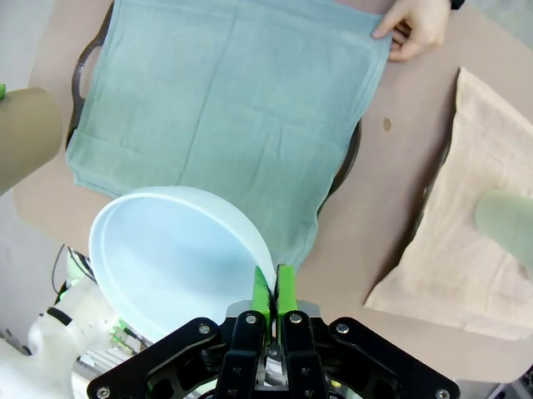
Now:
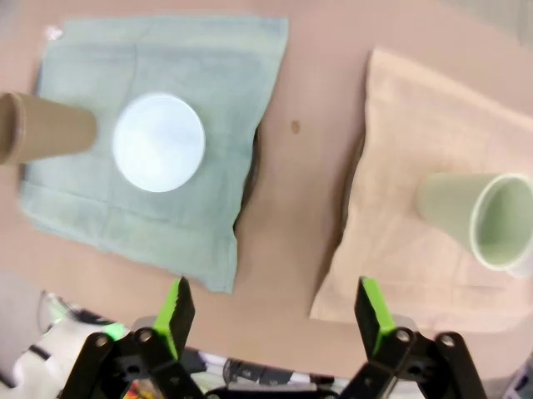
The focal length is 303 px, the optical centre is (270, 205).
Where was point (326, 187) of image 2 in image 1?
[404, 186]
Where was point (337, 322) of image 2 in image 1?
[387, 312]
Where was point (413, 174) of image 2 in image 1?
[477, 187]
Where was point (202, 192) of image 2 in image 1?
[288, 171]
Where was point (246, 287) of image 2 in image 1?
[310, 270]
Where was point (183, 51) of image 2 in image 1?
[291, 28]
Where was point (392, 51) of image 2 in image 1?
[476, 74]
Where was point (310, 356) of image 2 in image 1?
hidden
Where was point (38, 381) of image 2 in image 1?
[59, 347]
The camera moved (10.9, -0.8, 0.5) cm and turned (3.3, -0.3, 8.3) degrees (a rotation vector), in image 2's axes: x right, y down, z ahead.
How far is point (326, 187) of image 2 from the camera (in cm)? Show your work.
Match in image 1: (404, 186)
Lens distortion: too large to triangulate
Estimated depth ≈ 37.9 cm
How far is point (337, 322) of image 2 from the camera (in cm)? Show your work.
Match in image 1: (387, 312)
Lens distortion: too large to triangulate
Estimated depth ≈ 41.1 cm
